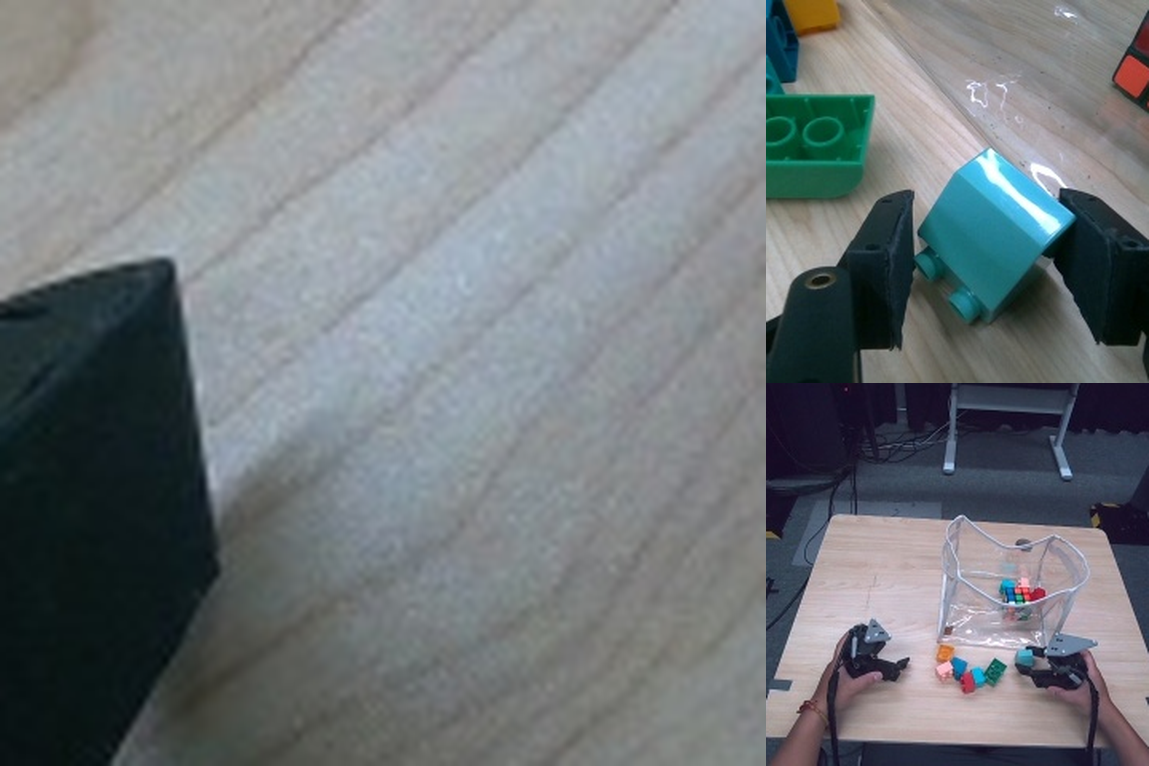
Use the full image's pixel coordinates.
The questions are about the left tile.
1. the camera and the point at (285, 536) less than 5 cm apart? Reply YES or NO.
NO
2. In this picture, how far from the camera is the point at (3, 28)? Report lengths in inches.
5.0 in
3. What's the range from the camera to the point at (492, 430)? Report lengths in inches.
4.1 in
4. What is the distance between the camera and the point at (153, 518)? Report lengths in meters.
0.085 m
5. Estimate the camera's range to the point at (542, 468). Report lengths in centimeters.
10.2 cm
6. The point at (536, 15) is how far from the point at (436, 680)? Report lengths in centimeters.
5.8 cm
